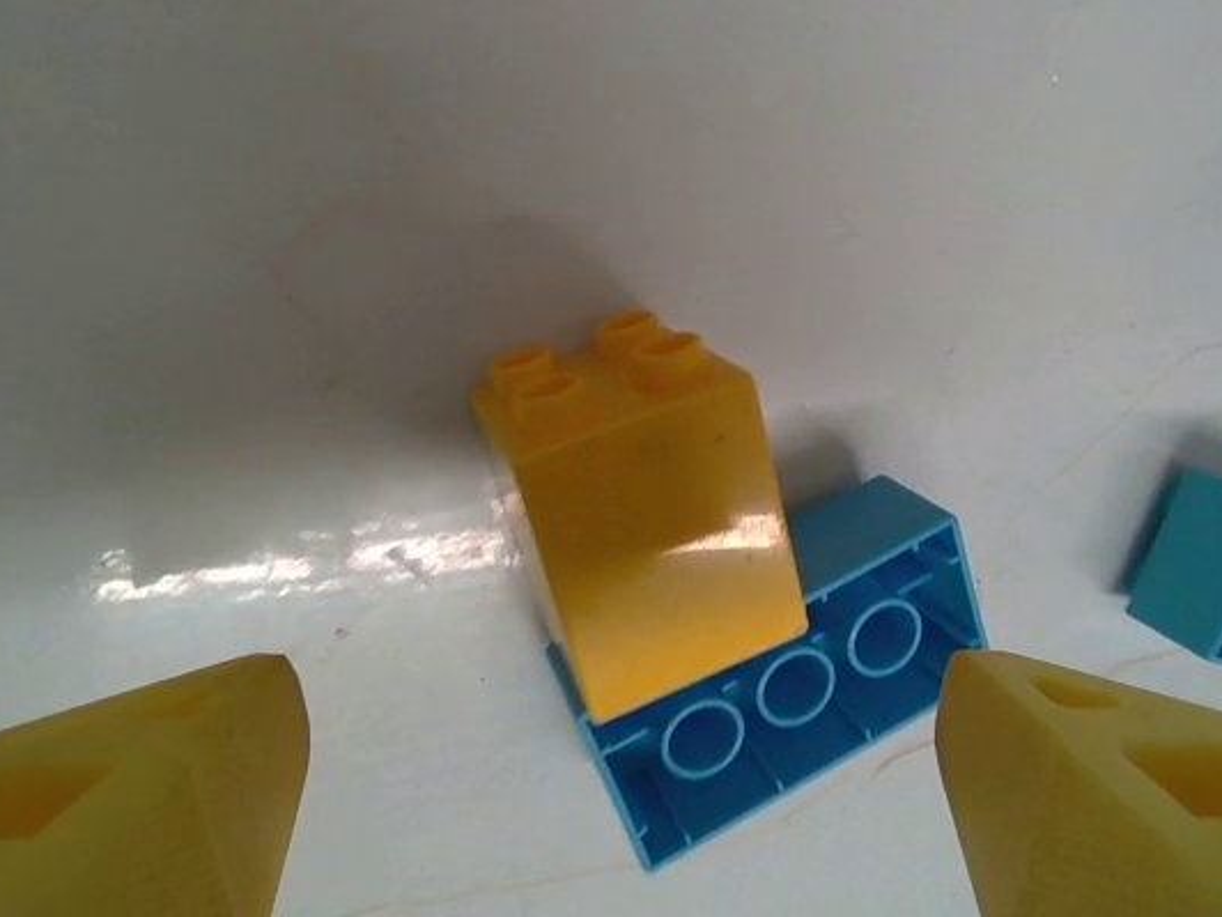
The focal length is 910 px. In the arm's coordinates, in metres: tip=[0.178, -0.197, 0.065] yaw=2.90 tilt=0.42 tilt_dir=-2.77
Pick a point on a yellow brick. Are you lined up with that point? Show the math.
Yellow brick: at (639, 504)
Spot straight below the gripper: (571, 624)
Offset right in the image ≈ 0.009 m
Offset up in the image ≈ 0.015 m
Image right, in the arm's axes = (cos(yaw), sin(yaw)) = (cos(2.90), sin(2.90)) = (-0.971, 0.239)
Image up, in the arm's axes = (-sin(yaw), cos(yaw)) = (-0.239, -0.971)
Move = offset right × image right + offset up × image up = 0.009 × (-0.971, 0.239) + 0.015 × (-0.239, -0.971) = (-0.012, -0.012) m
Target = tip + move = (0.178, -0.197) + (-0.012, -0.012) = (0.166, -0.209) m
Distance to move = √((-0.012)² + (-0.012)²) = 0.017 m
Lined up (within 0.02 m)? 0.017 < 0.02, so yes
